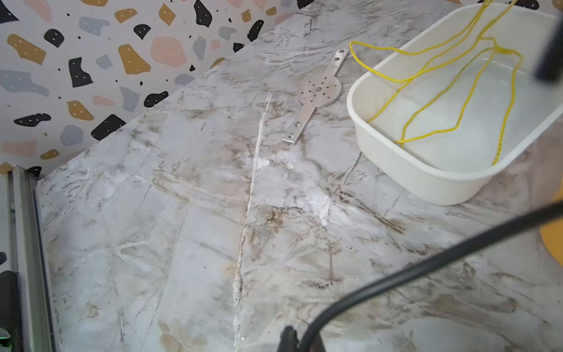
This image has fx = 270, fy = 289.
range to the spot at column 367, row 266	9.6 inches.
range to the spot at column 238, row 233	11.8 inches.
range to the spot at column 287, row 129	14.7 inches.
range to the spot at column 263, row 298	10.0 inches.
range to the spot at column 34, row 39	16.7 inches.
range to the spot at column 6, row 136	18.2 inches.
